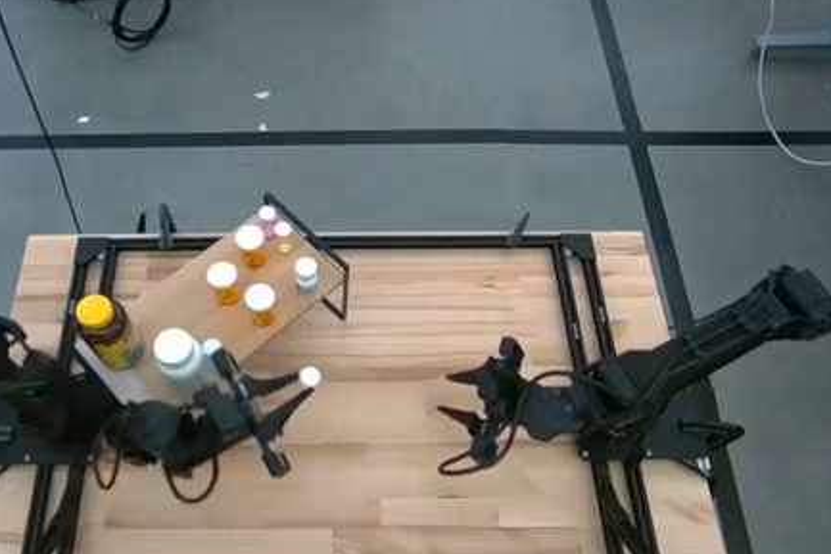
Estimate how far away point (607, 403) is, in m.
0.754
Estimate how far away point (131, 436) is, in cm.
71.9
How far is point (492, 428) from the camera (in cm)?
83.7
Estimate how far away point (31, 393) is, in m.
0.679
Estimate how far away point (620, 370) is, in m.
0.749
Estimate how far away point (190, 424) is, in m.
0.792
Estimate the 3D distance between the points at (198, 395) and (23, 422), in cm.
32.0
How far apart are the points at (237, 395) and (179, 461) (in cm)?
10.9
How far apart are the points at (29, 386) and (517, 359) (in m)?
0.623
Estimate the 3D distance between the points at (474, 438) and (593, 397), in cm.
15.9
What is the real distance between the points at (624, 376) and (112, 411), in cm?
63.5
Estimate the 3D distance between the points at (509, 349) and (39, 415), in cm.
66.8
